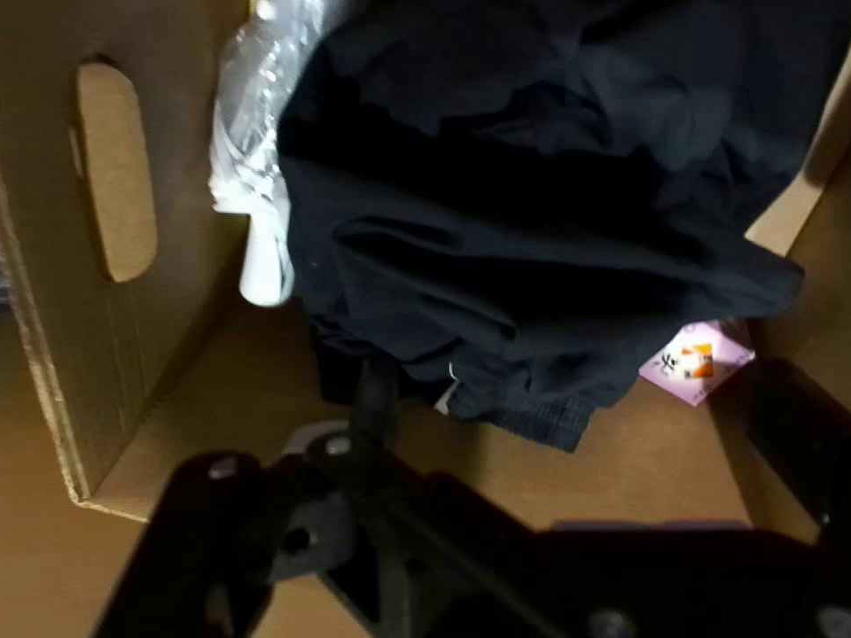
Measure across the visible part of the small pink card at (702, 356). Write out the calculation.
True size: about 4.9 cm
Endpoints: (667, 390), (725, 336)
Apparent size = sqrt((725 - 667)^2 + (390 - 336)^2) = 79 px
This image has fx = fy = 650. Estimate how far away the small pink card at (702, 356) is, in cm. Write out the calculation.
Distance = focal length * true size / apparent size = 650 * 4.9 / 79 = 40.3 cm
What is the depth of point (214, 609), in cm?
8.2
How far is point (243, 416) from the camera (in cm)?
38.2
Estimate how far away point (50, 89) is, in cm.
25.2
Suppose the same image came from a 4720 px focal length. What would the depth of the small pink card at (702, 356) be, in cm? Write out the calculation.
Distance = focal length * true size / apparent size = 4720 * 4.9 / 79 = 292.8 cm
